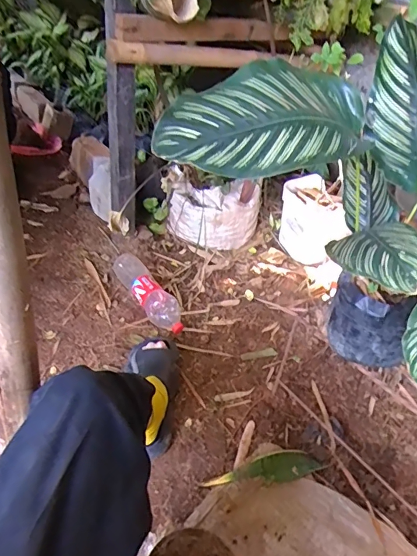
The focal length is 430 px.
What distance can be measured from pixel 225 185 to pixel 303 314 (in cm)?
47.9

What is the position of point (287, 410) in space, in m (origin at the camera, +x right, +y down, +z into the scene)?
(0.187, 0.313, 1.030)

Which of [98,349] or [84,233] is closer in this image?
[98,349]

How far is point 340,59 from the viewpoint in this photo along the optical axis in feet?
2.481

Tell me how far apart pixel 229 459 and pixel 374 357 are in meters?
0.384

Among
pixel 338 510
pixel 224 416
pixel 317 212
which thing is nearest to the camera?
pixel 338 510

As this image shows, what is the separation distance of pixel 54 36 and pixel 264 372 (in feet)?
5.596

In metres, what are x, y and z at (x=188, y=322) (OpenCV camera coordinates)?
(-0.058, 0.127, 1.256)

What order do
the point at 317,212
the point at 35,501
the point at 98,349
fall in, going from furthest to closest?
the point at 317,212 → the point at 98,349 → the point at 35,501

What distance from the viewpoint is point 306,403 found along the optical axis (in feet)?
3.493

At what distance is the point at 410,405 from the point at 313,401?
250 millimetres

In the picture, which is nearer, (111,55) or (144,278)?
(111,55)

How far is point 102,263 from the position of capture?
1.415 meters

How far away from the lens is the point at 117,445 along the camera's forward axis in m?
0.466

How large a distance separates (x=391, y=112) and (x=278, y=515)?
2.384 ft

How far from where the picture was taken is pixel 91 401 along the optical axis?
18.52 inches

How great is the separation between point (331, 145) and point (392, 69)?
0.150 meters

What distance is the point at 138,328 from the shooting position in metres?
1.211

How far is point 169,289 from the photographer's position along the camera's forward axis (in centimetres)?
133.4

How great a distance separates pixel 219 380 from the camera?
3.576 feet

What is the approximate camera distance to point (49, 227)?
59.65 inches

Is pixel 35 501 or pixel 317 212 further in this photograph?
pixel 317 212

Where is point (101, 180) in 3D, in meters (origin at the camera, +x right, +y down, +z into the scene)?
(-0.363, -0.331, 1.474)
